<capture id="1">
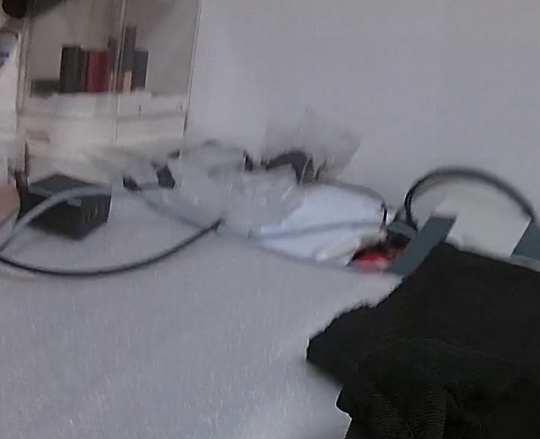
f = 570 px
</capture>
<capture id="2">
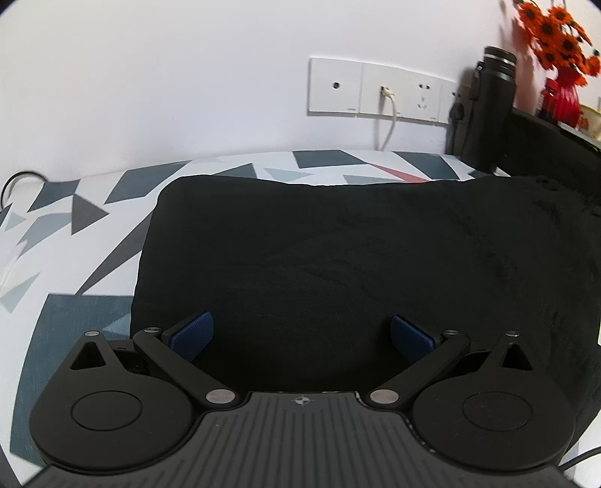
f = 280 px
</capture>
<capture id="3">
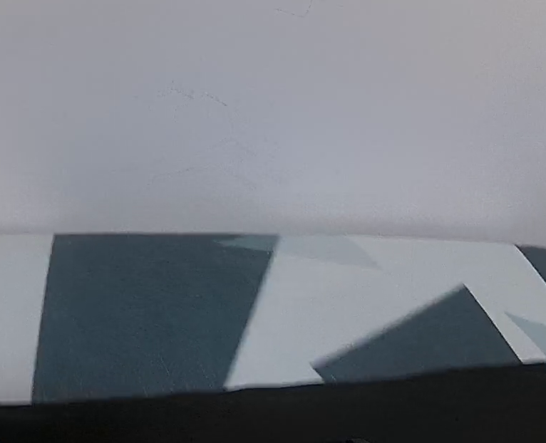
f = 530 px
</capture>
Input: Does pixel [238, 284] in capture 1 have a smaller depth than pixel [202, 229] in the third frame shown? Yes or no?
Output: no
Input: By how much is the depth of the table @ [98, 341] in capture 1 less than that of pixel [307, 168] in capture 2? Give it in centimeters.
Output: 10.0 centimeters
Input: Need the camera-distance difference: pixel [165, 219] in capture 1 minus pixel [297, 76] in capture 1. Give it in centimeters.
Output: roughly -15.8 centimeters
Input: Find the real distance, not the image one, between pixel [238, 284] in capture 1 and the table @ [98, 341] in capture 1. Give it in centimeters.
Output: roughly 11.1 centimeters
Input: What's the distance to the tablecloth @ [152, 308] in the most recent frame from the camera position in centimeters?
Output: roughly 20.6 centimeters
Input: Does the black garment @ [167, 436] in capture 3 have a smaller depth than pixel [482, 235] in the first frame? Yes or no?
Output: yes
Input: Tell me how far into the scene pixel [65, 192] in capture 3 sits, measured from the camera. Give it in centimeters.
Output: roughly 24.6 centimeters
